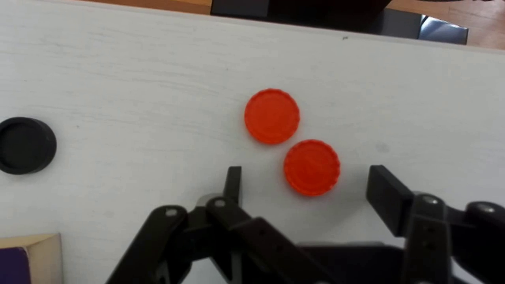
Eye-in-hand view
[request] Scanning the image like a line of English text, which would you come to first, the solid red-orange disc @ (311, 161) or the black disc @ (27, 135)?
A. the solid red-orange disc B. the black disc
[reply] B
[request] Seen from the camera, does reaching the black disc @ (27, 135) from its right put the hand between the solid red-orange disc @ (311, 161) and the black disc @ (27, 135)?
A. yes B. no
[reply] A
